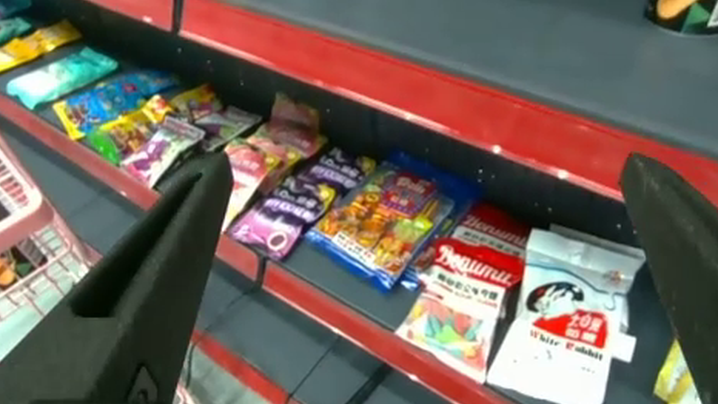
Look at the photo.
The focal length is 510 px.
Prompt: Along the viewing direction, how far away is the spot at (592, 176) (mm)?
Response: About 305 millimetres

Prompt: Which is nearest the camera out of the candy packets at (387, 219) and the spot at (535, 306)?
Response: The spot at (535, 306)

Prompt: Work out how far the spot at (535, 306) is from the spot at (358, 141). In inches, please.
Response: About 17.4 inches

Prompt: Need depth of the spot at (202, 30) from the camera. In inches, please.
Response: About 18.1 inches

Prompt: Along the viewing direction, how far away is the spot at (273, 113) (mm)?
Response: About 1014 millimetres

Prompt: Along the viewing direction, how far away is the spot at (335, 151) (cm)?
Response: About 91.4 centimetres

